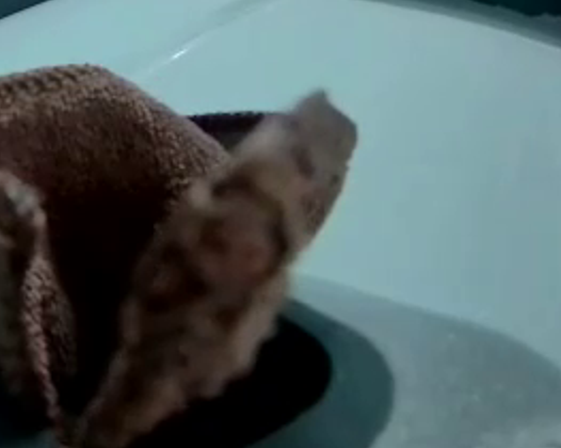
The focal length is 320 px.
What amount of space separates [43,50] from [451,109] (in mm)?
377

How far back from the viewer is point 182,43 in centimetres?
25.4

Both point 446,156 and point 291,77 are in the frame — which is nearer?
point 446,156

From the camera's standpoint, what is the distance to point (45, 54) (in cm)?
23.8

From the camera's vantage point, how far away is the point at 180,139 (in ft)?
0.232

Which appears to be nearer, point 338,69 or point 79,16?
point 338,69

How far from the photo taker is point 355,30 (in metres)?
0.279

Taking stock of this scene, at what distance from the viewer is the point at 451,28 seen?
0.293 meters

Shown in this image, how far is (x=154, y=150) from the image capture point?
67 millimetres

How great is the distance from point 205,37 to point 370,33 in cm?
15.6

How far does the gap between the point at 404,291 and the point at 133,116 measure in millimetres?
116

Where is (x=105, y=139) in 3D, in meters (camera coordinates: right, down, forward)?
(-0.036, -0.016, 0.059)

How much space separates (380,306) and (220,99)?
0.150 meters

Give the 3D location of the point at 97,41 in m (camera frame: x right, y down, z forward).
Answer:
(-0.183, -0.181, 0.258)

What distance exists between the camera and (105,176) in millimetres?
62

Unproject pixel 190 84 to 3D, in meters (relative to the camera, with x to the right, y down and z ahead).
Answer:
(-0.060, -0.097, 0.210)

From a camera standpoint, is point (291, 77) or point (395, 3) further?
point (395, 3)

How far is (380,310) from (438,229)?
0.048 meters

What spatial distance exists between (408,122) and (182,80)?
155mm

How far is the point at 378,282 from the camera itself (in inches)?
5.33

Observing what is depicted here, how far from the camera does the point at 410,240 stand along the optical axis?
148mm

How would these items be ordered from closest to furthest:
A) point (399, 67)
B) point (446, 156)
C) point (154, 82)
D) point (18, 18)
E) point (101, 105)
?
1. point (101, 105)
2. point (446, 156)
3. point (154, 82)
4. point (399, 67)
5. point (18, 18)

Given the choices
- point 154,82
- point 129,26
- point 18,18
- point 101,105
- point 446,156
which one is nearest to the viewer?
point 101,105
